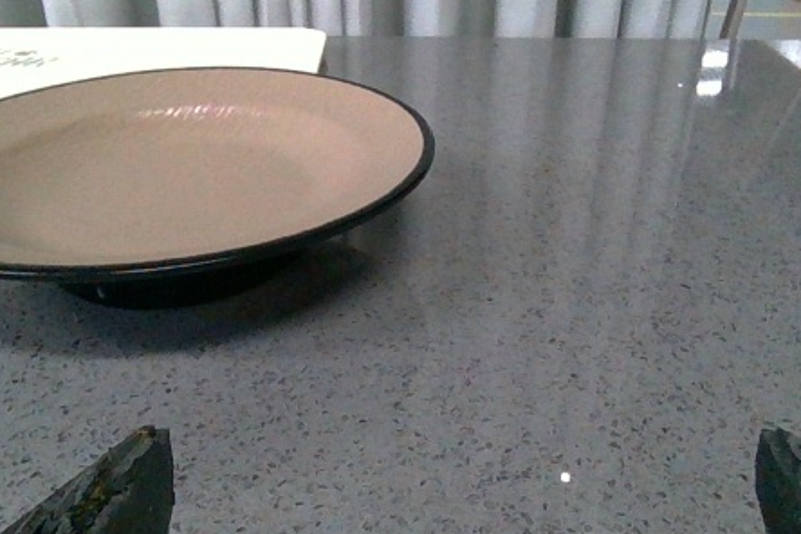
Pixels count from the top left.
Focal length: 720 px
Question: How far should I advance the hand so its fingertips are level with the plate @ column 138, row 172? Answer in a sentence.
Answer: Looking down the gripper's axis, the fingertips are behind the plate by 254 millimeters.

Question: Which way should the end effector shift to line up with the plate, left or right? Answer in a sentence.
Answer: Relative to the end effector, the plate falls on the left.

